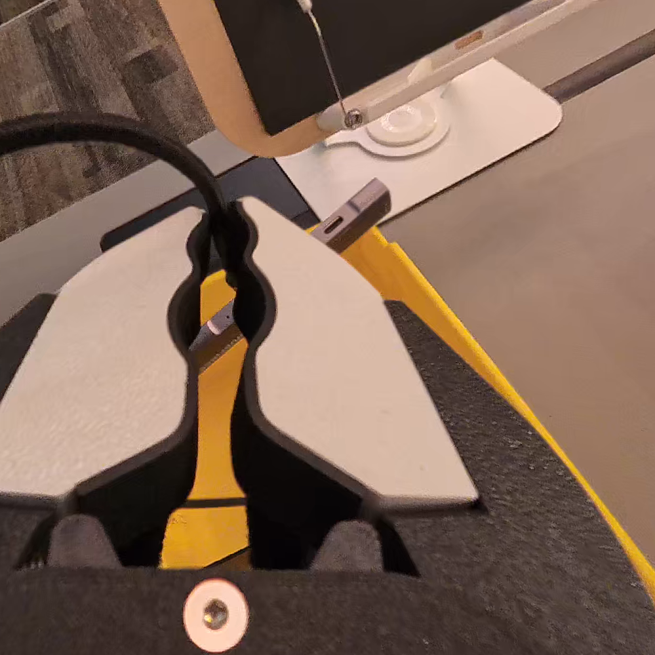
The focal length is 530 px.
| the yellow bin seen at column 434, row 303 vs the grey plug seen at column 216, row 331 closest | The grey plug. |
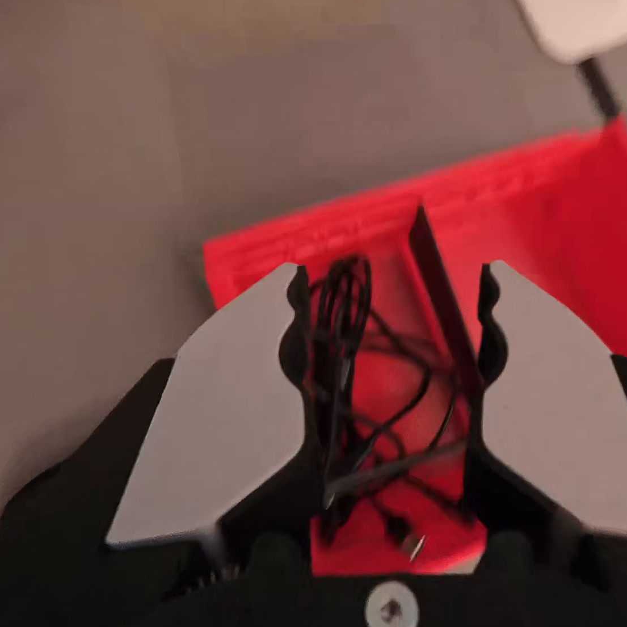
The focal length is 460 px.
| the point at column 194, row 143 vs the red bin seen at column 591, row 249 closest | The red bin seen at column 591, row 249. |
